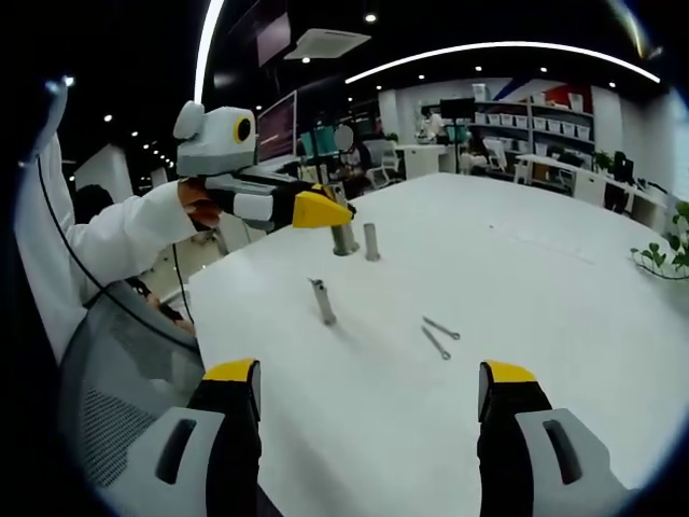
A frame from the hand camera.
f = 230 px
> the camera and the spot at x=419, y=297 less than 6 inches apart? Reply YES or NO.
NO
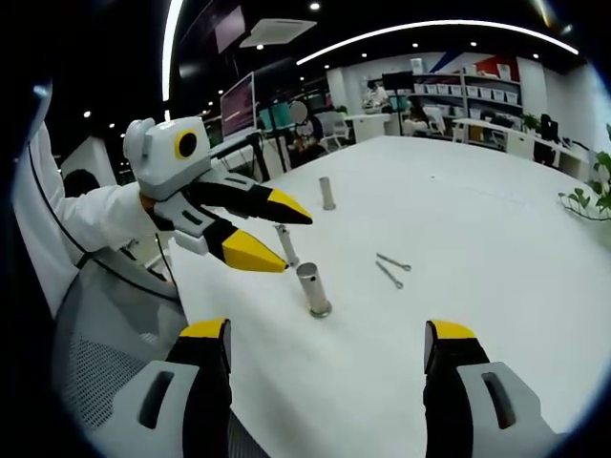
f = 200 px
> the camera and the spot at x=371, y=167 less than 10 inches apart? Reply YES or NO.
NO
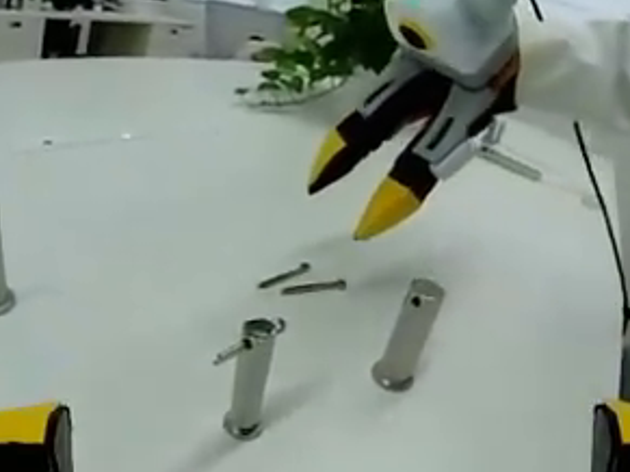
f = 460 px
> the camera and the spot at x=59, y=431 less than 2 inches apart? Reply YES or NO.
NO
